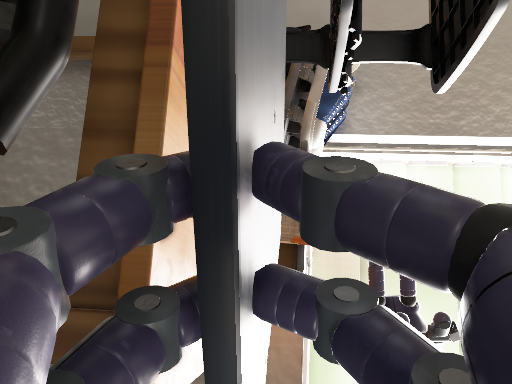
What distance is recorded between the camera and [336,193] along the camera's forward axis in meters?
0.109

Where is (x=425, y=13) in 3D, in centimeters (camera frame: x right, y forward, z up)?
(44.2, 119.1, 46.6)

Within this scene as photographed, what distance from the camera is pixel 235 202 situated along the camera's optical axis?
10.7 centimetres

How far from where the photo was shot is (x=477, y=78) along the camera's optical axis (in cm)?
114.2

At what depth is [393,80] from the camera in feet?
3.811

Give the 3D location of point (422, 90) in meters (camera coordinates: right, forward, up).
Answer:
(0.419, 1.149, 0.256)

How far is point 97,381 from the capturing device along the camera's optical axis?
0.111m

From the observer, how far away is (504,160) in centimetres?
118.9

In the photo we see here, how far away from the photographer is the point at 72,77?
1251 mm

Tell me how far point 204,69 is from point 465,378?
0.093m

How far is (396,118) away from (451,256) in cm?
111.3

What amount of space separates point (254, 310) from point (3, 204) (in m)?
1.233

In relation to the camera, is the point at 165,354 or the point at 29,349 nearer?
the point at 29,349

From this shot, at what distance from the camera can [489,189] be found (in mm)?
1186

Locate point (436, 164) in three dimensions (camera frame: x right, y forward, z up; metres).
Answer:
(0.479, 1.210, 0.073)

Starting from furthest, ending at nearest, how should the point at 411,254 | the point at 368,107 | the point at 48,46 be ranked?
the point at 368,107
the point at 48,46
the point at 411,254

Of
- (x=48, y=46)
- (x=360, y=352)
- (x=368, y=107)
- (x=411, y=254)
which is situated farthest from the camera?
(x=368, y=107)

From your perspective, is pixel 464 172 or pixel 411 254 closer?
pixel 411 254

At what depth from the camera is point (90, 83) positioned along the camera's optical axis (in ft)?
1.437

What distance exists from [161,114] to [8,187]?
3.313 ft

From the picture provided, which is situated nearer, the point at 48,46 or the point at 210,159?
the point at 210,159

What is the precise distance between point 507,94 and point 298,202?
1.202 m

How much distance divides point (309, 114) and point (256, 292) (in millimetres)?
831
